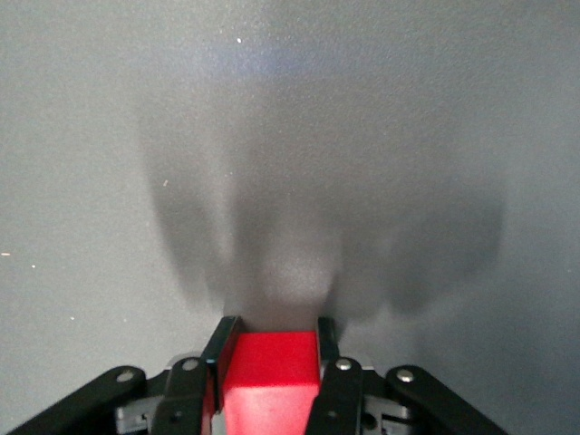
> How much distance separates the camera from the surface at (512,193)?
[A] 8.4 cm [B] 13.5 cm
[B] 13.5 cm
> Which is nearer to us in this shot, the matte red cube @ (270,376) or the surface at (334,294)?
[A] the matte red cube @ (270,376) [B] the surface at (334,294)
[A] the matte red cube @ (270,376)
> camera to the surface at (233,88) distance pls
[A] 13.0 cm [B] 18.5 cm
[A] 13.0 cm
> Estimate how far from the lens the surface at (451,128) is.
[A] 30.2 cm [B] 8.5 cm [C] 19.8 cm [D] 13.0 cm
[D] 13.0 cm
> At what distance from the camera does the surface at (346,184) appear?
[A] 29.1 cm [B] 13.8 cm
[B] 13.8 cm
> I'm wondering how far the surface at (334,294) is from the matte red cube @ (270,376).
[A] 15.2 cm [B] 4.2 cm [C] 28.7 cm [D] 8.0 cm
[B] 4.2 cm
